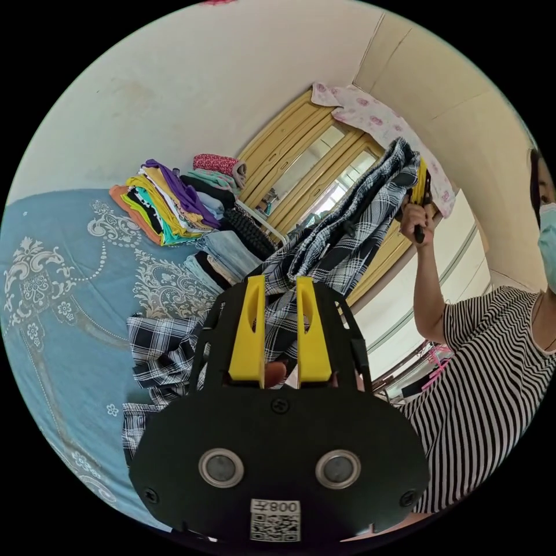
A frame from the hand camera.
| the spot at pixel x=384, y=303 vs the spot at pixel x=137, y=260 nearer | The spot at pixel x=137, y=260. |
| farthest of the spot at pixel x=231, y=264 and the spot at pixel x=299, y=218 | The spot at pixel x=299, y=218. |
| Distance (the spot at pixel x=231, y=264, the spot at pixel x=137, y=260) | 0.4m. |
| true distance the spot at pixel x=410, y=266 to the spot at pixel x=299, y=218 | 1.4m. |
